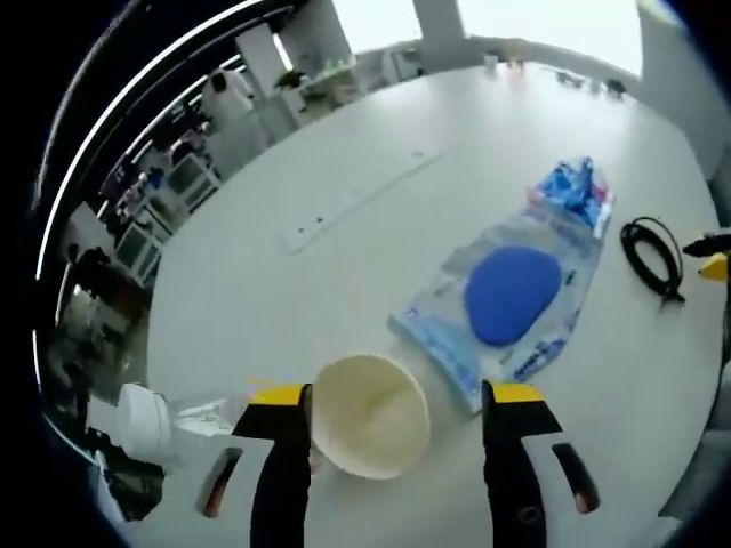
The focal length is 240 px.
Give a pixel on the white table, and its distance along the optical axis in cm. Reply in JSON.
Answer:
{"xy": [343, 285], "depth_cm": 27.0}

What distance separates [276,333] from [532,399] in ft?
0.864

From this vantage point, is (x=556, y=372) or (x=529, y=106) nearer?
(x=556, y=372)

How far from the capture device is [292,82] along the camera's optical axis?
82.76 inches

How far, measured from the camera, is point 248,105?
1514mm

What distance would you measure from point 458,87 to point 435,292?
0.775 metres

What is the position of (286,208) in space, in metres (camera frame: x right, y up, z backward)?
(-0.187, 0.132, -0.399)

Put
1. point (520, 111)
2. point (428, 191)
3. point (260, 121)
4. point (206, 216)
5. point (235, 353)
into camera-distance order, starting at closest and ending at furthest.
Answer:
point (235, 353) → point (428, 191) → point (520, 111) → point (206, 216) → point (260, 121)

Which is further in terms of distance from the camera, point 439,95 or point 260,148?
point 260,148

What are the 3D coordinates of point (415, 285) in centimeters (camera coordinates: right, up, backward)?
(2.6, -0.5, -24.5)

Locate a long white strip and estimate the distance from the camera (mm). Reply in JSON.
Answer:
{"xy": [360, 200], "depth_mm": 346}

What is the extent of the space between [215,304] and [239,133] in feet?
3.119

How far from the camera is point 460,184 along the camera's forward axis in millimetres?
312

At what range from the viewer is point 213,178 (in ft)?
5.609

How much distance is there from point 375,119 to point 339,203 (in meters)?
0.360

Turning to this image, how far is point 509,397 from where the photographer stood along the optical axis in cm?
8.2

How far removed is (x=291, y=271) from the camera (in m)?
0.306

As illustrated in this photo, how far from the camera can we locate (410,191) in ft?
1.077

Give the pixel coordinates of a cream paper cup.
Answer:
(371, 413)

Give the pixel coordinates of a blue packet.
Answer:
(568,188)

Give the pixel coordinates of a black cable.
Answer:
[637, 254]

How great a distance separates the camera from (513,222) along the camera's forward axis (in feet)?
0.771

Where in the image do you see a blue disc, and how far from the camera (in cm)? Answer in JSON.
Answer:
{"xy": [511, 295], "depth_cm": 19.9}
